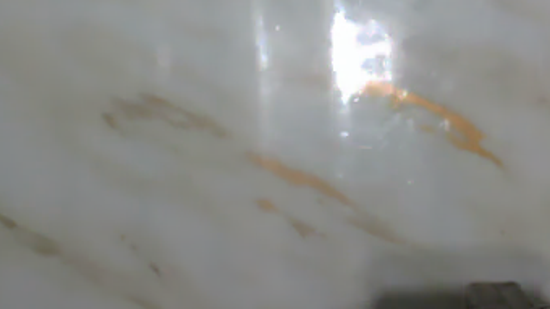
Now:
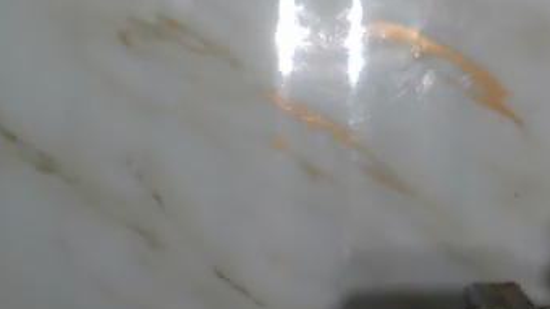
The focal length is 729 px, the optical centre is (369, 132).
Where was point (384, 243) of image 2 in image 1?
[378, 293]
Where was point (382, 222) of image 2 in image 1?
[374, 273]
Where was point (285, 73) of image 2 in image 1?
[269, 137]
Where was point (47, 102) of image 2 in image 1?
[42, 188]
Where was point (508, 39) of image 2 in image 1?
[479, 83]
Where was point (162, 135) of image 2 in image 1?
[154, 208]
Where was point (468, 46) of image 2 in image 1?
[441, 93]
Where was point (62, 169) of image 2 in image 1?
[61, 250]
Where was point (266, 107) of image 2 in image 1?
[251, 172]
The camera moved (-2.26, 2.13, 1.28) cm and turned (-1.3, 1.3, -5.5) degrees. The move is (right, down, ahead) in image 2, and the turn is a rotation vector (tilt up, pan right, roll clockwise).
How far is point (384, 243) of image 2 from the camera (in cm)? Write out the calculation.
Same point in image 1: (378, 293)
Lens distortion: small
Without the rotation = (378, 293) rotated by (1.3, -1.3, 5.5) degrees = (347, 275)
Parallax in x = 347 - 384 = -37 px
Pixels from centre = 347 - 369 = -22 px
Depth = (focal length * move right - pixels from centre * move ahead) / parallax = (729 * (-2.26) - (-22) * 1.28) / (-37) = (-1647.54 - (-28.16)) / (-37) = -1619.38 / (-37) = 43.8 cm
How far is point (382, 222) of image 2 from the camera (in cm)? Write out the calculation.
Same point in image 1: (374, 273)
Lens distortion: small
Without the rotation = (374, 273) rotated by (1.3, -1.3, 5.5) degrees = (345, 255)
Parallax in x = 345 - 382 = -37 px
Pixels from centre = 345 - 369 = -24 px
Depth = (focal length * move right - pixels from centre * move ahead) / parallax = (729 * (-2.26) - (-24) * 1.28) / (-37) = (-1647.54 - (-30.72)) / (-37) = -1616.82 / (-37) = 43.7 cm
